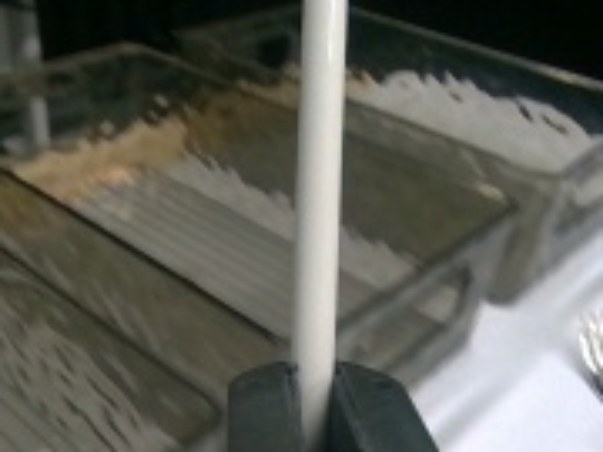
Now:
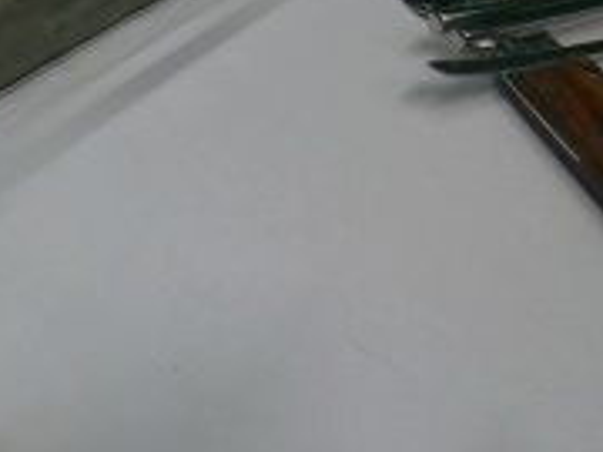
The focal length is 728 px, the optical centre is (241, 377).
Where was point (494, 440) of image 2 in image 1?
out of view
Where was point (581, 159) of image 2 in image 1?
out of view
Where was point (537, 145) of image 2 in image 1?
out of view
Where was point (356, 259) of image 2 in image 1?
out of view
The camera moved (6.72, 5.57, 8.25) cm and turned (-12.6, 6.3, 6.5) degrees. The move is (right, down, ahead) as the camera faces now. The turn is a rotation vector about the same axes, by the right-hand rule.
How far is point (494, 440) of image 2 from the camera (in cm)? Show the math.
Same point in image 1: out of view, so can't triangulate
Depth ≈ 15.2 cm
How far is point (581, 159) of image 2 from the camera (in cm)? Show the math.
Same point in image 1: out of view, so can't triangulate
Depth ≈ 20.3 cm
